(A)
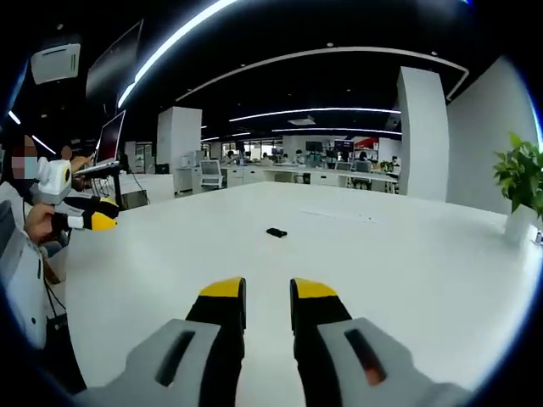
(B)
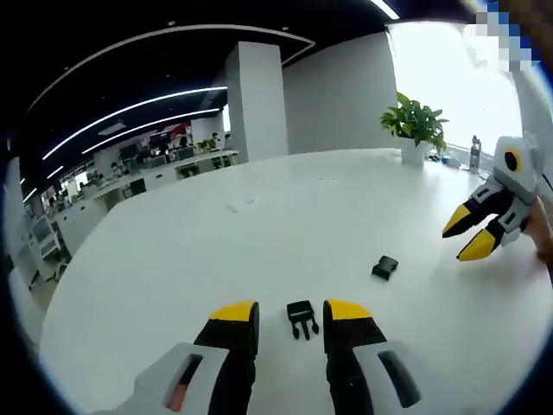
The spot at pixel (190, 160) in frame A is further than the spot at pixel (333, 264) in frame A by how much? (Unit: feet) 12.4 feet
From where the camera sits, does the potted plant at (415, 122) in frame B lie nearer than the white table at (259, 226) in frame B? no
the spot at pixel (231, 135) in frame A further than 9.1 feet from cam yes
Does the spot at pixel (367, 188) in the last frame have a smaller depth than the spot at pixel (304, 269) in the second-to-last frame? no
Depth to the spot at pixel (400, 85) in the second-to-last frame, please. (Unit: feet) 6.0 feet
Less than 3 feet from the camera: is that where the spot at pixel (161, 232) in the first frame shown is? yes
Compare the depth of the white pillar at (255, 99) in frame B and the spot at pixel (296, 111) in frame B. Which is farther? the spot at pixel (296, 111) in frame B
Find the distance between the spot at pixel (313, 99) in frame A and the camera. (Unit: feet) 13.0 feet
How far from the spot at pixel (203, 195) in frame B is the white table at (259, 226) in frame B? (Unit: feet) 0.8 feet
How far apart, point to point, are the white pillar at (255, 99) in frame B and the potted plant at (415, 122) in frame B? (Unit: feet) 7.0 feet
